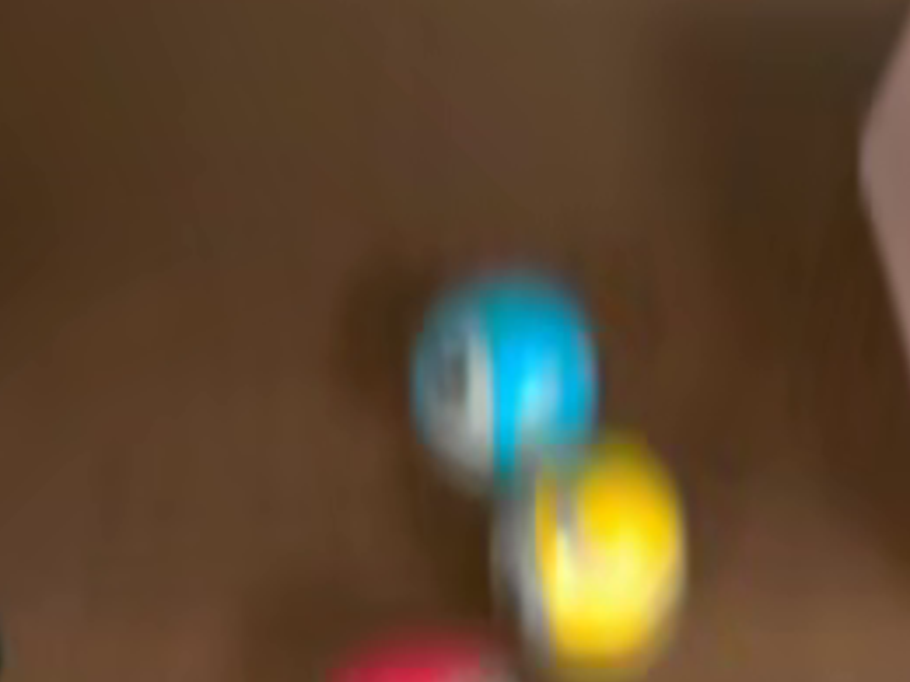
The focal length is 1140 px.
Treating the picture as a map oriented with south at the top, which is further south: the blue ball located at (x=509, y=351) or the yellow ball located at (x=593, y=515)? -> the blue ball
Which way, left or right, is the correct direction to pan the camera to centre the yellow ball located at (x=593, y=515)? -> right
